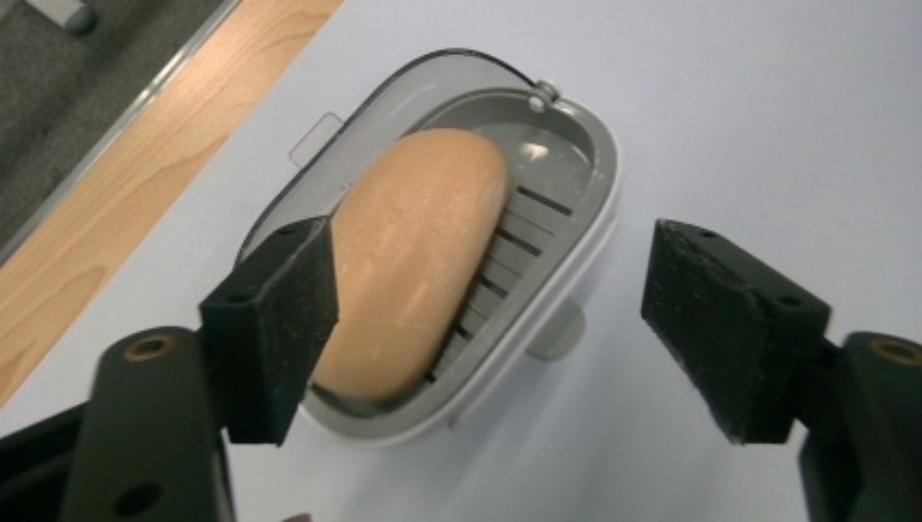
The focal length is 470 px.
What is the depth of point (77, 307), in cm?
22.0
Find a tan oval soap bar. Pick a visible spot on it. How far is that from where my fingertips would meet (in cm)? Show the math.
Where the fingertips would meet: at (482, 240), depth ~ 10.8 cm
Tan oval soap bar: at (420, 207), depth ~ 15.4 cm
Forward = object depth - fingertip depth = 15.4 - 10.8 = 4.6 cm
Right of the fingertips ~ -1.8 cm
Down from the fingertips ~ -1.3 cm
Distance = sqrt(forward**2 + right**2 + down**2) = sqrt(4.6**2 + (-1.8)**2 + (-1.3)**2) = 5.1 cm
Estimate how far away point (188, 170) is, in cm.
23.3
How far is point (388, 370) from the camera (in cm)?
14.5
